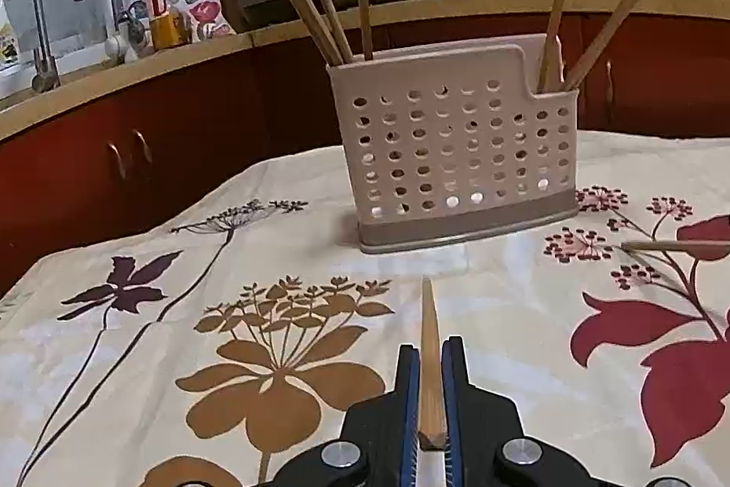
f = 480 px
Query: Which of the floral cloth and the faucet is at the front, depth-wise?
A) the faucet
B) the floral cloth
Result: B) the floral cloth
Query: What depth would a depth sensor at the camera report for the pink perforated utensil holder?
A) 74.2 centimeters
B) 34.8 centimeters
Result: B) 34.8 centimeters
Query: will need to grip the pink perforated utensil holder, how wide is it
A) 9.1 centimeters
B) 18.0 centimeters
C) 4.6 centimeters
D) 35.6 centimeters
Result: B) 18.0 centimeters
